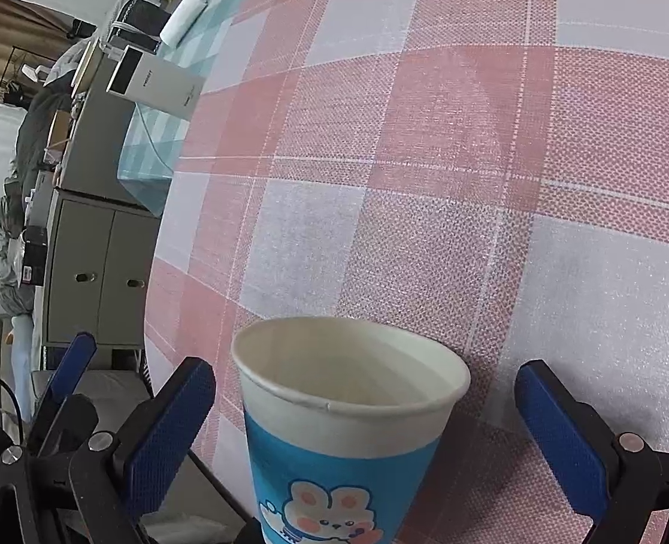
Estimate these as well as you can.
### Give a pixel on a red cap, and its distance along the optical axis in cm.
There isn't a red cap in this view.

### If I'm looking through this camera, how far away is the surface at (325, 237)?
It's roughly 17.8cm from the lens.

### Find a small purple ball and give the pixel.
The camera can't see the small purple ball from here.

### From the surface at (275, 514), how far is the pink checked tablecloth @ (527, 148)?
I'd say 15.5cm.

